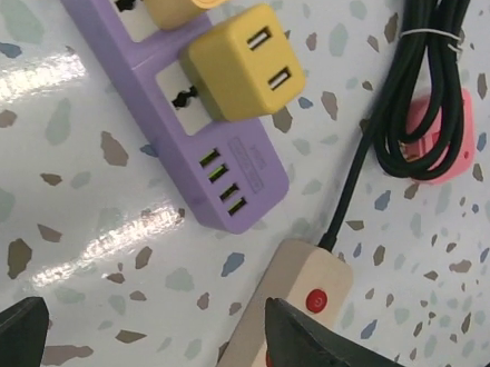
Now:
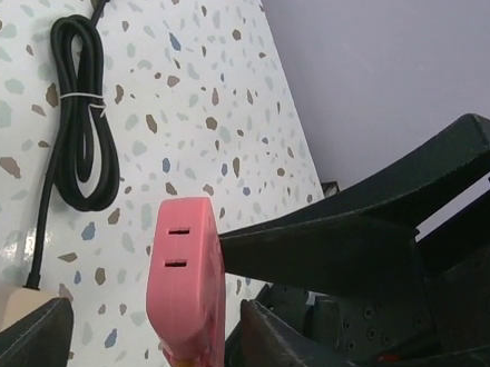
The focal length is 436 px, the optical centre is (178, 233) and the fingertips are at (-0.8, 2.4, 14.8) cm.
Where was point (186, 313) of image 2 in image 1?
out of view
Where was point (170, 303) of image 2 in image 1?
out of view
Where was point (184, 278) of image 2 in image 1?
out of view
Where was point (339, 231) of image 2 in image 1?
out of view
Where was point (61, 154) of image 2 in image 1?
[391, 100]
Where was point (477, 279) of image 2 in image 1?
out of view
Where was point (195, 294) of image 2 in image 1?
out of view
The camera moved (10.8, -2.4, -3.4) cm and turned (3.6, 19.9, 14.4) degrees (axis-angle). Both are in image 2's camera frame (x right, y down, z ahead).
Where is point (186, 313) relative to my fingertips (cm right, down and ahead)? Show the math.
Same point in image 1: out of view, so can't triangulate
Depth ≈ 13.1 cm
Right of the camera = (x - centre x) × depth / focal length = (186 - 178) × 13.1 / 436 = 0.2 cm
Down from the camera = (y - centre y) × depth / focal length = (313 - 233) × 13.1 / 436 = 2.4 cm
Offset = (right, down, depth) - fingertips = (0.2, 2.4, 13.1) - (-0.8, 2.4, 14.8) = (1.0, 0.0, -1.7) cm
Between the fingers? maybe
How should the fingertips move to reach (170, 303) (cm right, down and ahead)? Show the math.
Same point in image 1: out of view, so can't triangulate
Depth ≈ 13.1 cm
Right of the camera = (x - centre x) × depth / focal length = (170 - 178) × 13.1 / 436 = -0.2 cm
Down from the camera = (y - centre y) × depth / focal length = (303 - 233) × 13.1 / 436 = 2.1 cm
Offset = (right, down, depth) - fingertips = (-0.2, 2.1, 13.1) - (-0.8, 2.4, 14.8) = (0.6, -0.3, -1.7) cm
Between the fingers? maybe
